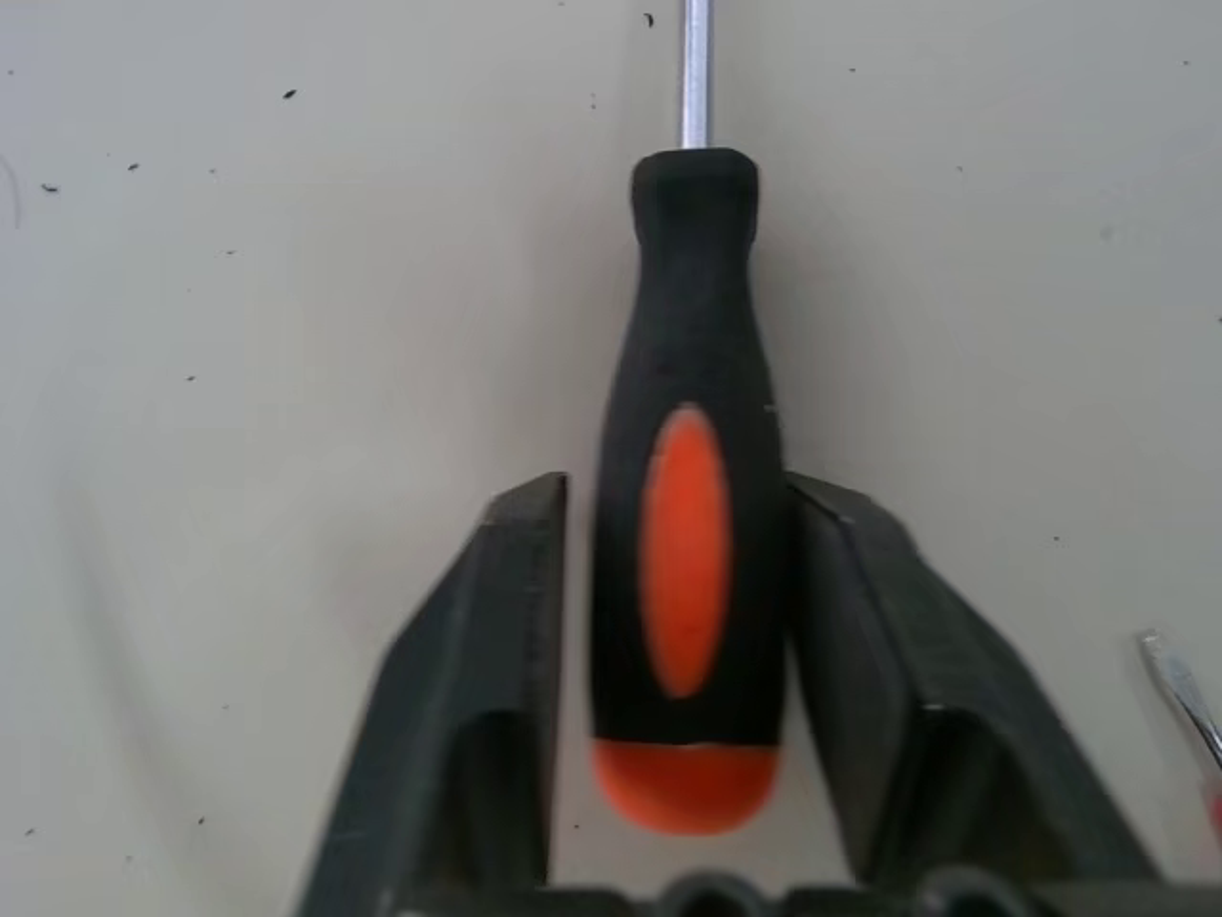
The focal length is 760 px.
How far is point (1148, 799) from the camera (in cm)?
9.1
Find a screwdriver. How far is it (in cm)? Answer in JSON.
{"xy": [690, 495], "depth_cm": 8.5}
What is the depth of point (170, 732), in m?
0.11
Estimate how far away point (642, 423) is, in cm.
9.3
